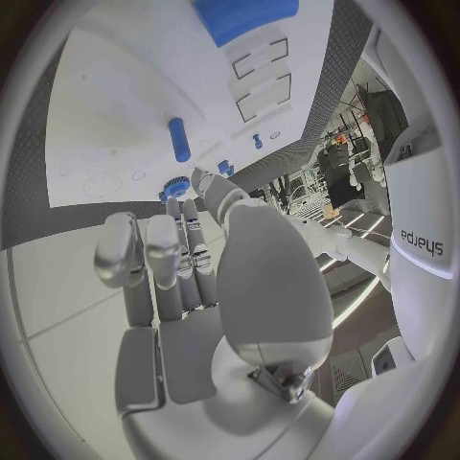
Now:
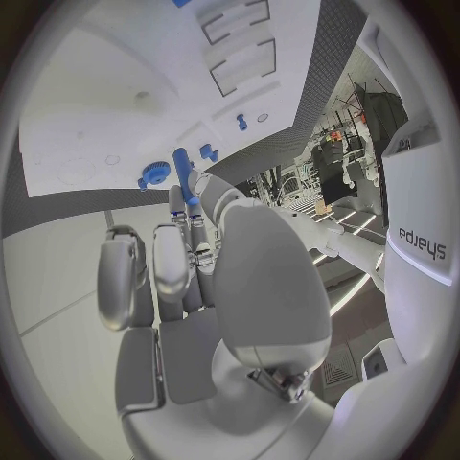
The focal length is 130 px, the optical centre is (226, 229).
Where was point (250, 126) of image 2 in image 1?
[264, 143]
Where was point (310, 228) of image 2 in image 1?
[319, 234]
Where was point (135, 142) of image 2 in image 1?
[161, 160]
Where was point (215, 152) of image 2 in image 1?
[231, 167]
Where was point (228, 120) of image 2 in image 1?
[245, 139]
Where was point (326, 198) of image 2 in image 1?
[333, 202]
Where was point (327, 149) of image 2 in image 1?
[332, 153]
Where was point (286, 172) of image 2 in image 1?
[292, 178]
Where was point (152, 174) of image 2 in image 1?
[174, 189]
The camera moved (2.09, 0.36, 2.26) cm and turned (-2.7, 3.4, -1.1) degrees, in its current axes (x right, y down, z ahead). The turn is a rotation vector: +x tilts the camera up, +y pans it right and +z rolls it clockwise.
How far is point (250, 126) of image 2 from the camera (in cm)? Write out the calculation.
Match in image 1: (264, 143)
Lens distortion: too large to triangulate
Depth ≈ 21.5 cm
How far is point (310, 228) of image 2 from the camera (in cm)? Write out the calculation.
Match in image 1: (319, 234)
Lens distortion: too large to triangulate
Depth ≈ 36.4 cm
